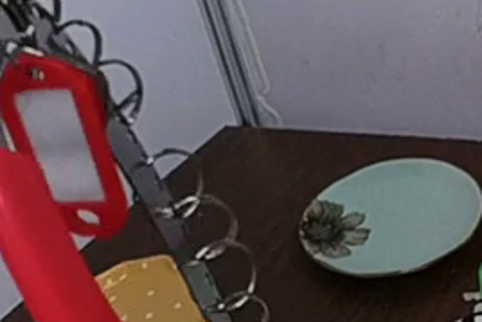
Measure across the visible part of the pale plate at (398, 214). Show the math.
Real size ≈ 19.3 cm
Edge pixels: (313, 258), (472, 178)
Apparent size = √((472 − 313)² + (258 − 178)²) = 178 px
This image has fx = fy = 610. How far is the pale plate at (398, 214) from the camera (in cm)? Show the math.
Distance = focal length × real size ÷ apparent size = 610 × 19.3 ÷ 178 = 66.1 cm
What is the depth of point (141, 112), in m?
0.85
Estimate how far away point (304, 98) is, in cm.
94.0
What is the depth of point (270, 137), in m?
0.91
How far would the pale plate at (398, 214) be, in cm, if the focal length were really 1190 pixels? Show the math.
Distance = focal length × real size ÷ apparent size = 1190 × 19.3 ÷ 178 = 129.0 cm
